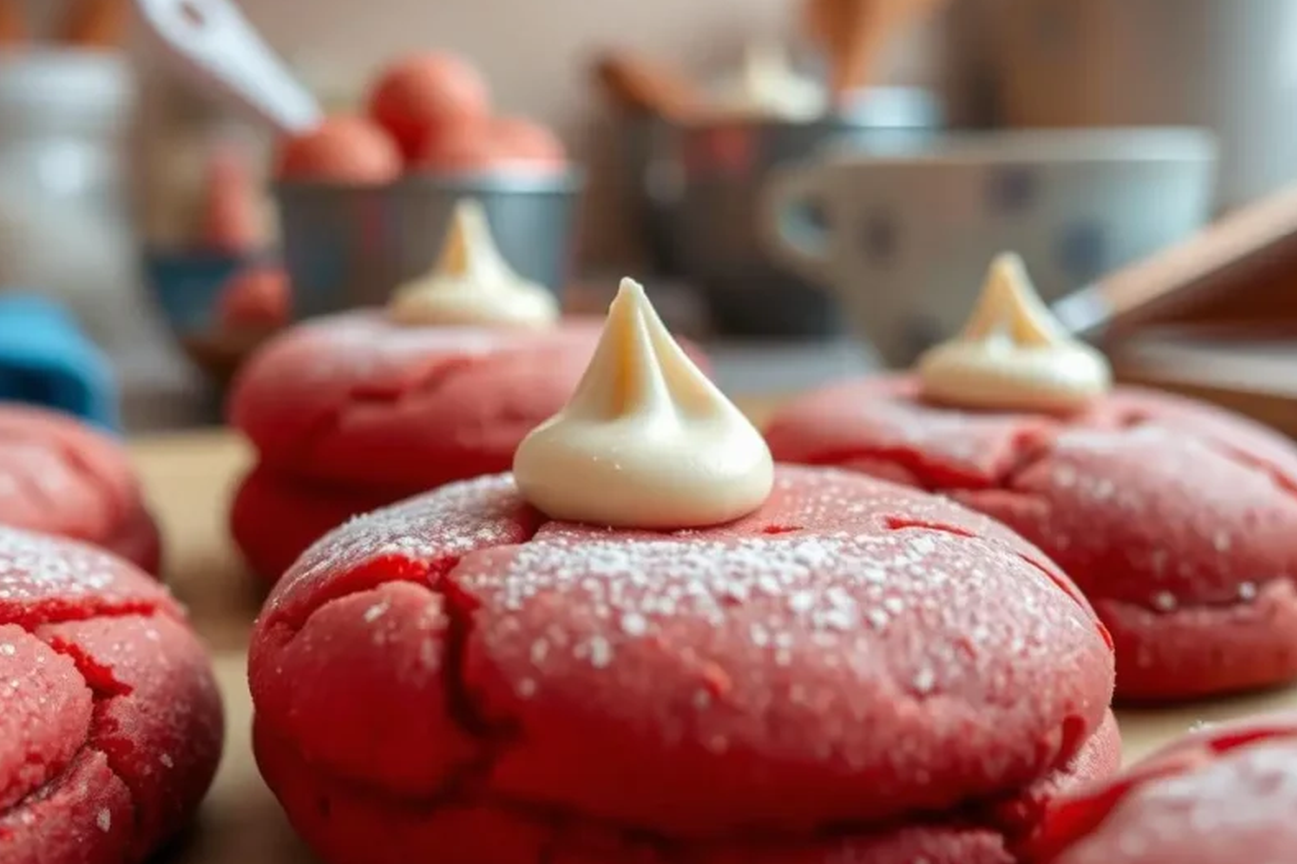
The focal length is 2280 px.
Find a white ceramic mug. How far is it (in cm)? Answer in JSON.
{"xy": [984, 214], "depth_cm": 60.6}
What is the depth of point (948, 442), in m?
0.460
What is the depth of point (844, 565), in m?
0.374
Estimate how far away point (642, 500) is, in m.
0.389
